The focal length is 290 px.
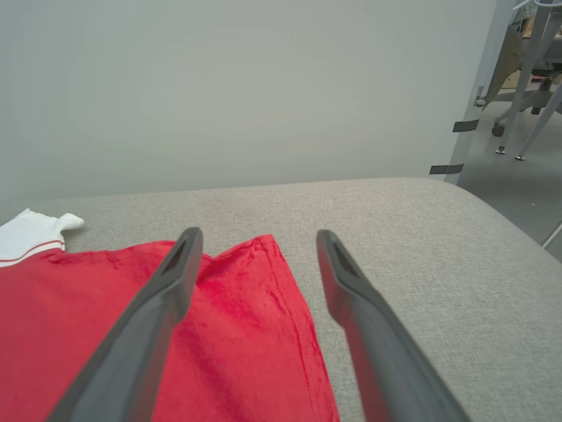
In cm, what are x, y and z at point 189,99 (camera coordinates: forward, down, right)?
(56.7, -22.6, -18.6)

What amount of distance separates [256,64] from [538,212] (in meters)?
1.27

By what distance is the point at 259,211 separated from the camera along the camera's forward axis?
0.39m

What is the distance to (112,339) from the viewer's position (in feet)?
0.19

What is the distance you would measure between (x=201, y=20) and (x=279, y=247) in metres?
0.44

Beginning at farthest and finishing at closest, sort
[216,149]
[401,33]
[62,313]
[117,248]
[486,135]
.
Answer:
[486,135] > [216,149] > [401,33] > [117,248] > [62,313]

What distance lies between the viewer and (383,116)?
0.59m

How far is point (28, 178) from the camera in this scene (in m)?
0.67

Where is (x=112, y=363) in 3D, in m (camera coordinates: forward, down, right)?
(0.055, 0.031, -0.034)

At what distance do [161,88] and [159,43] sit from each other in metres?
0.08

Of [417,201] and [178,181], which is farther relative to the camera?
[178,181]

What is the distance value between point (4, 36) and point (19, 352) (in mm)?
632

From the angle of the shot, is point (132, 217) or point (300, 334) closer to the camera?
point (300, 334)

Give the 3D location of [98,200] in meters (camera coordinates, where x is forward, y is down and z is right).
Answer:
(0.432, -0.017, -0.294)

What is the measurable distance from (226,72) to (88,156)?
392 millimetres

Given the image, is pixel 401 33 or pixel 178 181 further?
pixel 178 181

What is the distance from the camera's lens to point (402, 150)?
25.00 inches

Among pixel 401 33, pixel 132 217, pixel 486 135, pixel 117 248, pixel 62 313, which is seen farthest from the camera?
pixel 486 135

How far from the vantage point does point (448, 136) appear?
620mm

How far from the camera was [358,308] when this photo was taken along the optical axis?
0.254 ft

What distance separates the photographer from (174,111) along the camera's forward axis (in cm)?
57.8

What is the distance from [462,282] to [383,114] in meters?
0.40

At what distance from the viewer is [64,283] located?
0.873 feet
